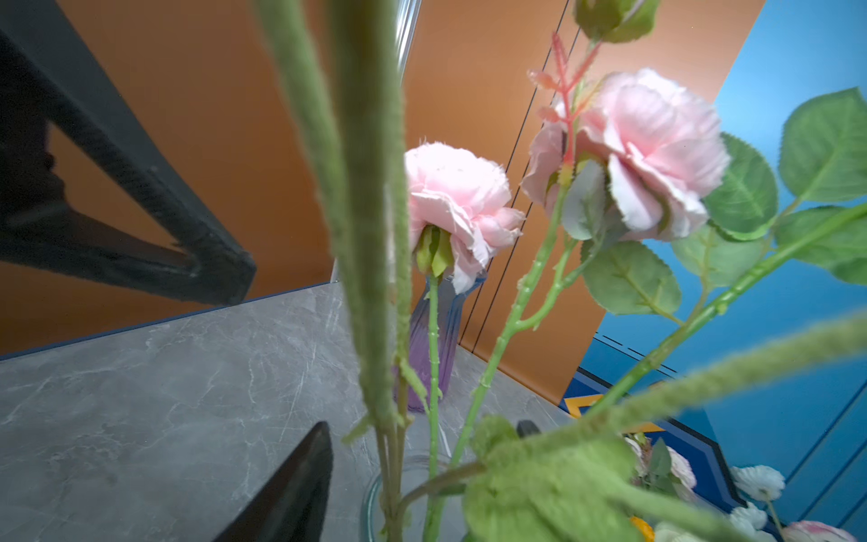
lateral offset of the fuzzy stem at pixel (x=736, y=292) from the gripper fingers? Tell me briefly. Probably 13.3 cm to the right.
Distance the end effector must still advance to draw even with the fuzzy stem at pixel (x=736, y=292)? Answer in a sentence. I'd say 4.5 cm.
